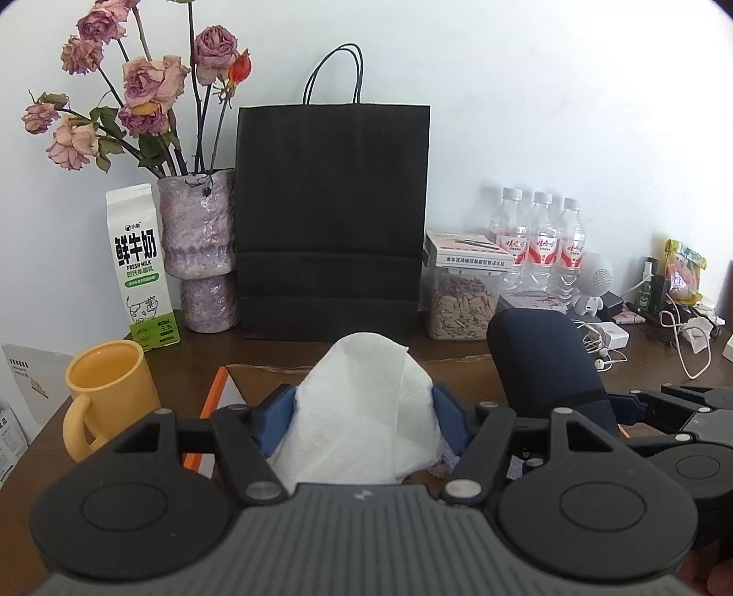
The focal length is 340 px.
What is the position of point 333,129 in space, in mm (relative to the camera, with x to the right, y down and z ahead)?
(-39, -225, 394)

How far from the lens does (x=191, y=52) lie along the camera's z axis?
0.264 meters

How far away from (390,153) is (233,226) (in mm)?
238

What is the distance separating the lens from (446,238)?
0.475 meters

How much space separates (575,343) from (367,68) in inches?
19.21

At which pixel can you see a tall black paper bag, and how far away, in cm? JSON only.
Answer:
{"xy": [332, 216], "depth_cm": 43.2}

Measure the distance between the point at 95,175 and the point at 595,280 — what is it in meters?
0.970

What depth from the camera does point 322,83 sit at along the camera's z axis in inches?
17.38

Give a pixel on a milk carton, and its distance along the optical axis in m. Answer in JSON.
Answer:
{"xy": [140, 266], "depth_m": 0.389}

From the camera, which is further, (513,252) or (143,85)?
(513,252)

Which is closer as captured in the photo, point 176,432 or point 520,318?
point 176,432

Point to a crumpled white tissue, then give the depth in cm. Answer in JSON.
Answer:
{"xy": [367, 413], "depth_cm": 13.5}

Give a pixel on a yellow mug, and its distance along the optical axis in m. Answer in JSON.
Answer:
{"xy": [108, 390], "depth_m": 0.238}

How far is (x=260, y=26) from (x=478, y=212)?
48.8cm

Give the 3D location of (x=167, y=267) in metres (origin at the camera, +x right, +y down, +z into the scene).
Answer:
(-0.285, -0.055, 0.437)

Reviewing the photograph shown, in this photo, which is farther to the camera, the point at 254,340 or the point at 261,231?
the point at 254,340

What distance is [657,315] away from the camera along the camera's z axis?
0.536m

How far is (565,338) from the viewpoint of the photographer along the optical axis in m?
0.176

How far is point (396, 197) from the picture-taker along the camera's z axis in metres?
0.418

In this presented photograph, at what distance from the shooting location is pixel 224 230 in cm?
44.1

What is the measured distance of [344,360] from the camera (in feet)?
0.513
